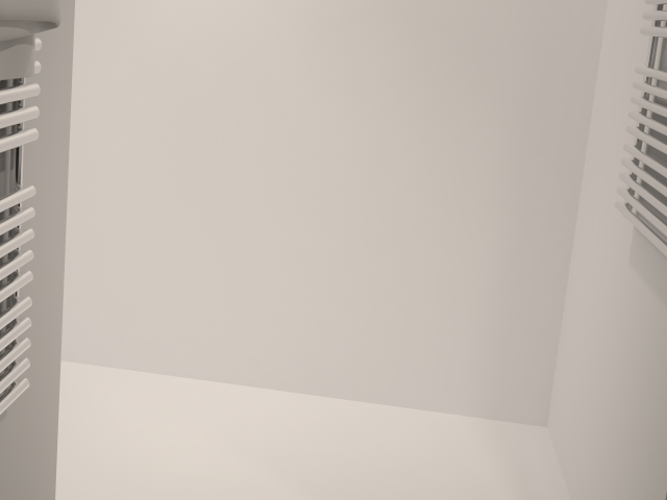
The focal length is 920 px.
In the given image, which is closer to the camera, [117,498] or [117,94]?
[117,498]

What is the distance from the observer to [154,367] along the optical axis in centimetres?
317

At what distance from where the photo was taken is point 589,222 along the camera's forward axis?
2739 millimetres

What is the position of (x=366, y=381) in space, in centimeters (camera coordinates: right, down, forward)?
(11, 43, 312)

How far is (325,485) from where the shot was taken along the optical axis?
259 cm

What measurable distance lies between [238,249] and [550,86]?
111cm

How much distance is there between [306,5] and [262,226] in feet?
2.38

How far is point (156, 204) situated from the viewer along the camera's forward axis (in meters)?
3.02

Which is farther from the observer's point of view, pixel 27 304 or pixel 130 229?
pixel 130 229

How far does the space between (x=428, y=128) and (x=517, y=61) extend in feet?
1.09

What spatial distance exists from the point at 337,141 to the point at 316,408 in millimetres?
869

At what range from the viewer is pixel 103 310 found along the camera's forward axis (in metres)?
3.13

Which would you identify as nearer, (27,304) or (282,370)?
(27,304)

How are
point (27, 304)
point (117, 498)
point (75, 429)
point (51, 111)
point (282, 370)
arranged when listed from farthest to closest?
point (282, 370)
point (75, 429)
point (117, 498)
point (51, 111)
point (27, 304)

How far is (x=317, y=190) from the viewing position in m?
2.97

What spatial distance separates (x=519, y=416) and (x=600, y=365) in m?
0.70

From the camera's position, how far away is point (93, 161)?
300 cm

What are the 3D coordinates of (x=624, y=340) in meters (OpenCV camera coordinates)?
(0.68, 0.21, 2.24)

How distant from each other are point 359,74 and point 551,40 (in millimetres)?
588

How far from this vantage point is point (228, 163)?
2.97 meters

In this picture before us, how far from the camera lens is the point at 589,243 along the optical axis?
271cm

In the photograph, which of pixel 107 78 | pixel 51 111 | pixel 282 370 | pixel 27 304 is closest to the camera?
pixel 27 304

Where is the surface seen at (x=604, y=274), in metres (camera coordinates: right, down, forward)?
(0.71, 0.06, 2.49)
